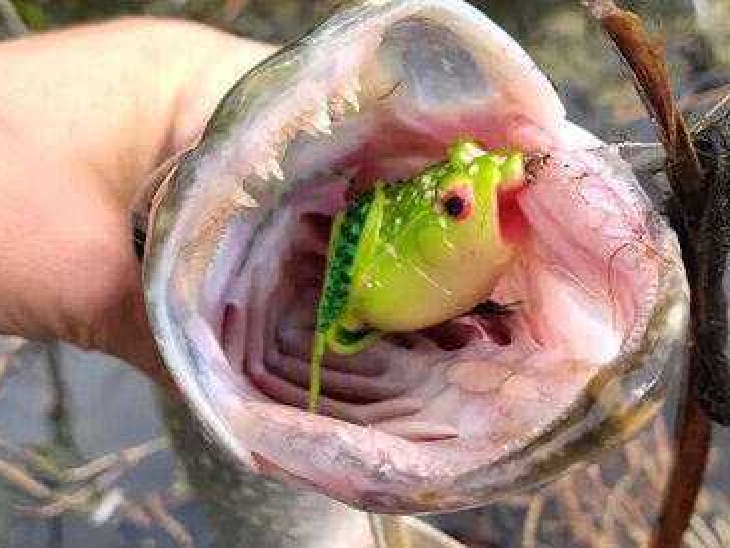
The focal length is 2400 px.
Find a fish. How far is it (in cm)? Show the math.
Location: (444, 370)
Edge pixels: (187, 153), (656, 406)
Size in the image = √((656 − 187)² + (406 − 153)²) = 533 px
Actual size ≈ 9.0 cm
Distance = focal length × actual size / size in the image = 2400 × 9.0 / 533 = 40.5 cm
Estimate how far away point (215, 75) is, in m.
0.53
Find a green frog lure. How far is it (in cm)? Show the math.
Location: (418, 249)
Edge pixels: (309, 376), (522, 157)
Size in the image = √((522 − 309)² + (376 − 157)²) = 305 px
Actual size ≈ 5.2 cm
Distance = focal length × actual size / size in the image = 2400 × 5.2 / 305 = 40.9 cm
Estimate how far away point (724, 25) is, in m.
0.84
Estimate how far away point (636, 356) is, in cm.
37.2
